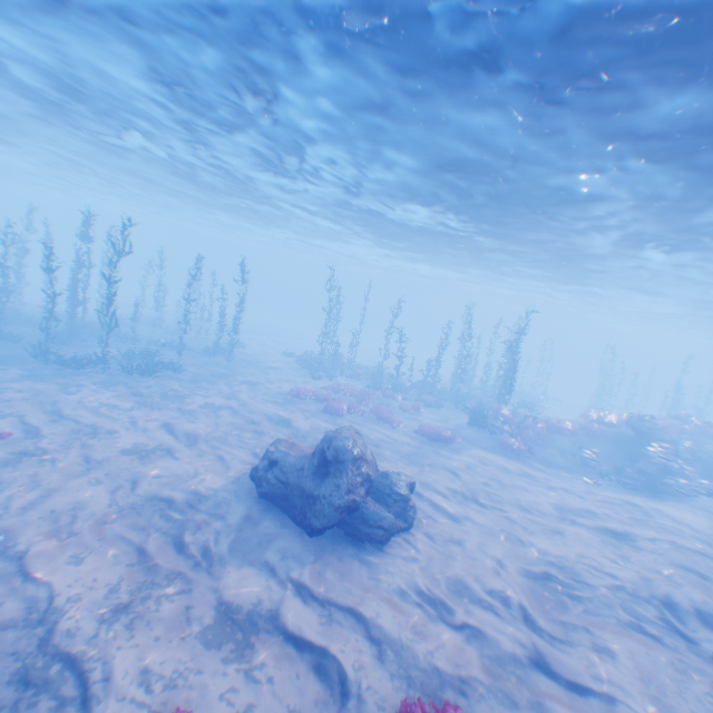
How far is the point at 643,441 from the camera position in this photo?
20.4 metres

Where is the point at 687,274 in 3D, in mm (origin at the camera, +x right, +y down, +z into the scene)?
(21543, -5322, 23172)

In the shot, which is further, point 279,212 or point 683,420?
point 279,212

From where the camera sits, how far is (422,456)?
1689 cm

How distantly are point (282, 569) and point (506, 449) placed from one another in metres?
15.1

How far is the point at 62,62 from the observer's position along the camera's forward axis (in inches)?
527

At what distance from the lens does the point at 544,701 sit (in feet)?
20.8

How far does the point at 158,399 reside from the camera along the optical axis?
16.8 metres

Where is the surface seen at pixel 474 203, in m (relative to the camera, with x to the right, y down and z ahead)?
(6.16, -8.03, 18.69)

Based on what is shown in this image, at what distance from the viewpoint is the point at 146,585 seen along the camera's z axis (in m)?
7.18

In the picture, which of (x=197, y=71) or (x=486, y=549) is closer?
(x=486, y=549)

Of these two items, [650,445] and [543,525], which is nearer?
[543,525]

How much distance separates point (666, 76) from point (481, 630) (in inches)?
504

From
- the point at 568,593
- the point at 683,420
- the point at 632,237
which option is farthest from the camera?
the point at 683,420

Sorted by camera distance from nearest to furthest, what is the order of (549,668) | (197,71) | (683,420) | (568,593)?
(549,668) → (568,593) → (197,71) → (683,420)

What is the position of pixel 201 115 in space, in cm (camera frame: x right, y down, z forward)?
(-667, -1035, 1530)

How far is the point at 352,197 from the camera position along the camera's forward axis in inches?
888

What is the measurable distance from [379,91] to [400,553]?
13.5 metres

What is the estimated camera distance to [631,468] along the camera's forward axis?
1866cm

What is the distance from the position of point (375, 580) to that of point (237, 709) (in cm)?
383

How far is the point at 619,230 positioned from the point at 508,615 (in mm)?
18453

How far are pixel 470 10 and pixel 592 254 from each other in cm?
2078

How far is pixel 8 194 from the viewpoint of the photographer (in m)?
77.4
